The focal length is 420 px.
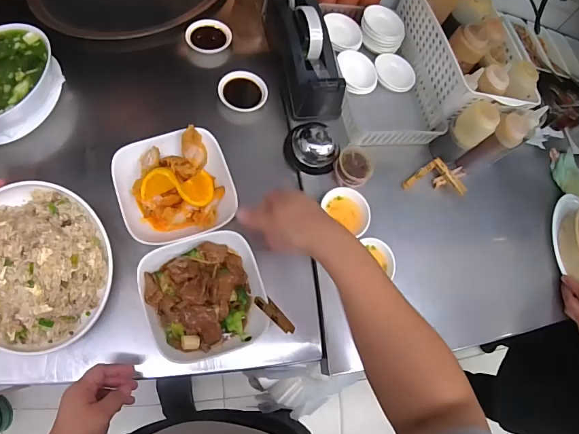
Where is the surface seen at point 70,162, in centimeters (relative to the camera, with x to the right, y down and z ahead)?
(-31.5, -8.8, 55.0)

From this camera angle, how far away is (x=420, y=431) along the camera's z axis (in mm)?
346

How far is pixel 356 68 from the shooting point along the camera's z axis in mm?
637

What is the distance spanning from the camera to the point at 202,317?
477 mm

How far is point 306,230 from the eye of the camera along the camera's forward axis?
17.02 inches

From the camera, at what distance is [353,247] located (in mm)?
423

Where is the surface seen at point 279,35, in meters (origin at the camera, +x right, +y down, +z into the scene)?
(-0.002, -0.284, 0.614)

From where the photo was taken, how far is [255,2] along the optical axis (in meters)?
0.717

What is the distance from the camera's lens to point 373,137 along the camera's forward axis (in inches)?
24.55

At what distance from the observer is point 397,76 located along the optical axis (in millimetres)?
671

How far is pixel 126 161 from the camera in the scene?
0.526 m
